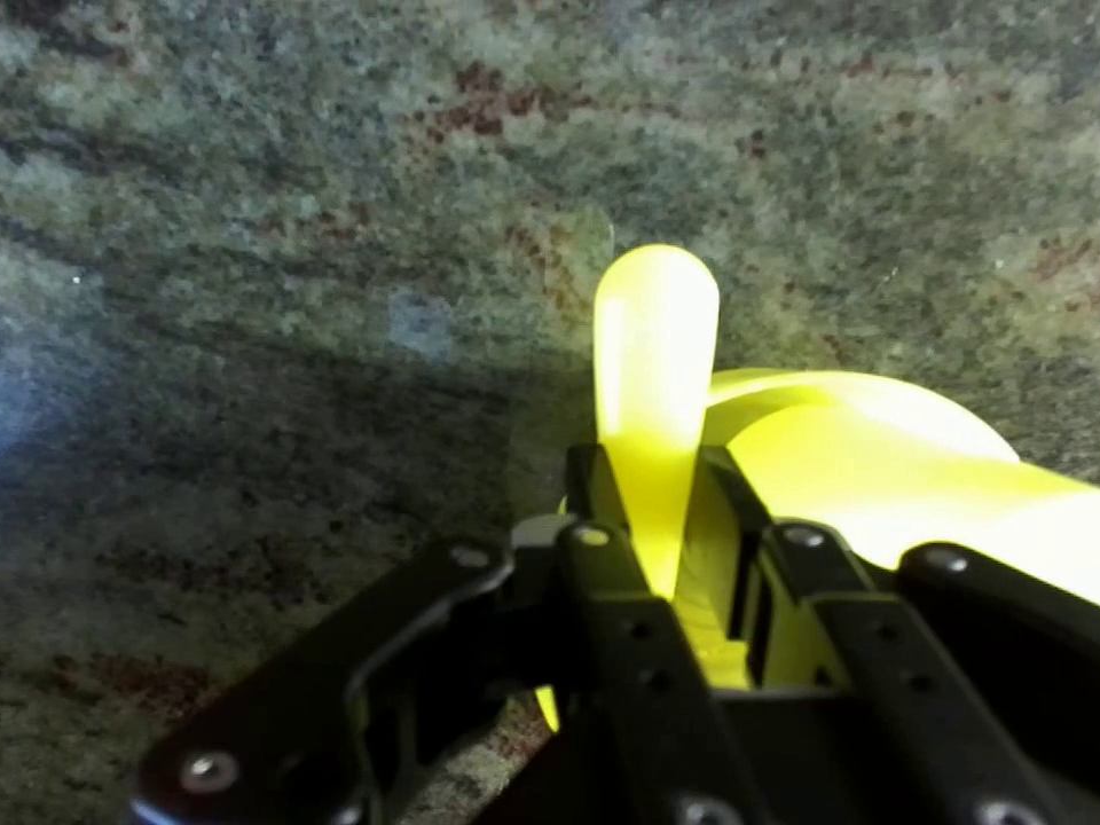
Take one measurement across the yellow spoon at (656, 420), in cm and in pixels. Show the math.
True size ≈ 2.0 cm
Edges: (597, 414), (702, 425)
Apparent size = √((702 − 597)² + (425 − 414)²) = 106 px
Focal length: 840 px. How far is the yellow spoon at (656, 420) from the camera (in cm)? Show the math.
Distance = focal length × true size ÷ apparent size = 840 × 2.0 ÷ 106 = 15.8 cm
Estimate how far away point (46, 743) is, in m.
0.249
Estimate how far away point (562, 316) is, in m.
0.213
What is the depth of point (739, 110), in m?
0.199
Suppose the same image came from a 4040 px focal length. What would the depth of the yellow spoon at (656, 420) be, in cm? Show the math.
Distance = focal length × true size ÷ apparent size = 4040 × 2.0 ÷ 106 = 76.2 cm
